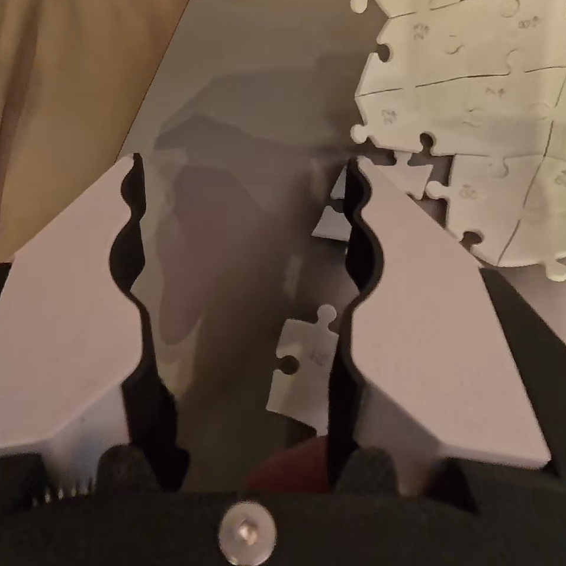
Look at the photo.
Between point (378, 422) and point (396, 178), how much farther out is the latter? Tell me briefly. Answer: Seen from the camera, point (396, 178) lies further off than point (378, 422) by about 3.0 in.
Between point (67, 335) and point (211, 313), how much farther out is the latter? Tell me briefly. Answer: Seen from the camera, point (211, 313) lies further off than point (67, 335) by about 3.0 in.
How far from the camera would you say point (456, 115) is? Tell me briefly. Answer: In camera coordinates, point (456, 115) has a depth of 5.7 in.
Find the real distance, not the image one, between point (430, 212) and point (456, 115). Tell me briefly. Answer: The estimated distance from point (456, 115) to point (430, 212) is 1.2 in.
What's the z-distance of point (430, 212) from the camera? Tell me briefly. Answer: In this image, the depth of point (430, 212) is roughly 6.0 in.
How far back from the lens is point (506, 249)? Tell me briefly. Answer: In camera coordinates, point (506, 249) has a depth of 5.7 in.
